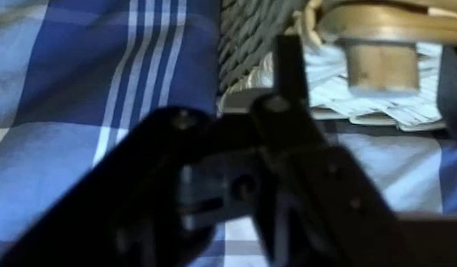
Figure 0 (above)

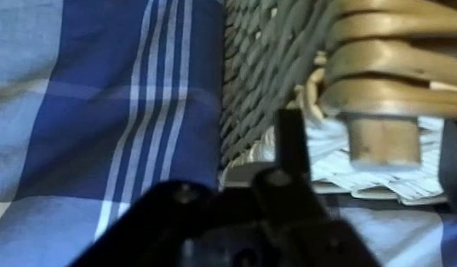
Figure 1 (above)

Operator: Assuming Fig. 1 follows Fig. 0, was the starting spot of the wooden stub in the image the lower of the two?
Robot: no
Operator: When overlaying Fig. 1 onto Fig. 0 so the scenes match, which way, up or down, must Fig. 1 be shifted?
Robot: up
